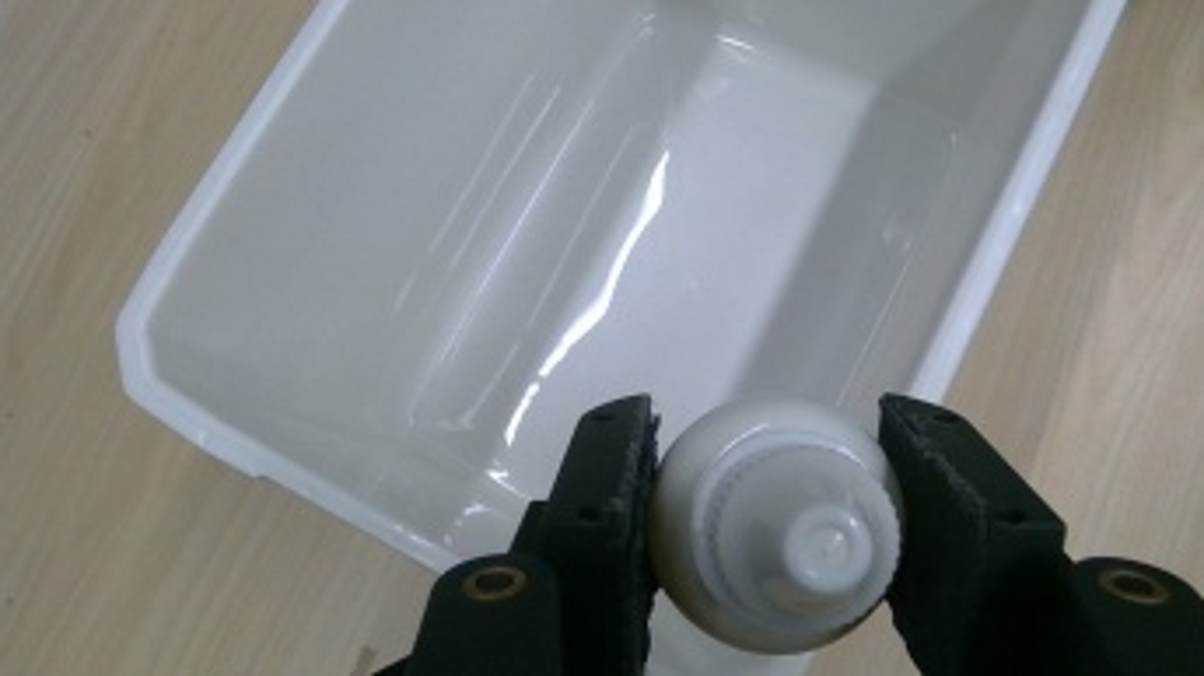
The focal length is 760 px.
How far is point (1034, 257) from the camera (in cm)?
30.1
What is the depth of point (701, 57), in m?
0.32
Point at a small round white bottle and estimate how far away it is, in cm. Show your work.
Location: (771, 523)
Endpoints: (777, 397), (777, 653)
Size in pixels = 653 - 397 = 256 px
True size: about 3.0 cm
Distance = focal length * true size / size in pixels = 760 * 3.0 / 256 = 8.9 cm
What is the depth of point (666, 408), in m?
0.30
